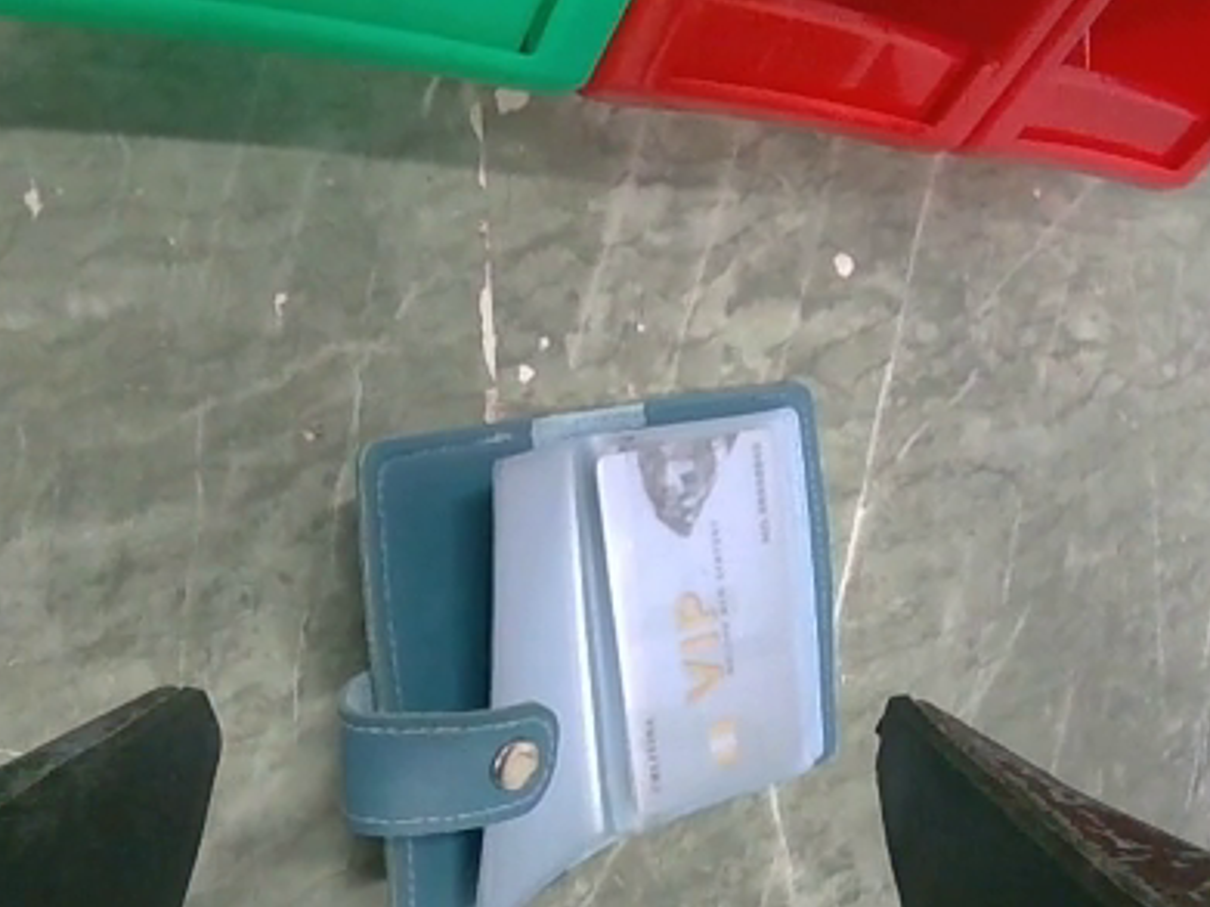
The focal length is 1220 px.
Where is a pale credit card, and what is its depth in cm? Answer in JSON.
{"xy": [707, 552], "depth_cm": 29.3}
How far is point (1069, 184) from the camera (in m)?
0.40
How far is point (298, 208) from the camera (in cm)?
23.8
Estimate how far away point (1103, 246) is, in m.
0.41
